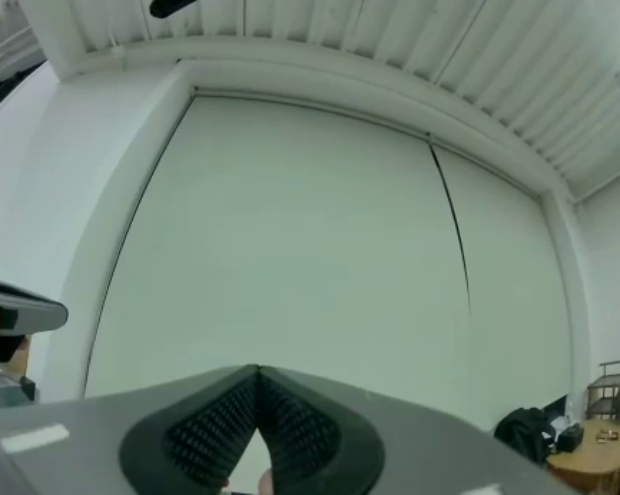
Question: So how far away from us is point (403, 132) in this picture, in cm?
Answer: Relative to the camera, point (403, 132) sits at a depth of 143.0cm.

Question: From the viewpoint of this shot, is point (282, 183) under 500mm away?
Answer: No

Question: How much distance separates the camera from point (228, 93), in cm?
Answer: Seen from the camera, point (228, 93) lies at a depth of 116.7cm.

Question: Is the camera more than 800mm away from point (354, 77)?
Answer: Yes

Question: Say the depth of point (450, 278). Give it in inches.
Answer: The distance from the camera to point (450, 278) is 41.4in.

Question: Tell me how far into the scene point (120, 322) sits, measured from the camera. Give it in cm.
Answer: Point (120, 322) lies at roughly 57.9cm from the camera.

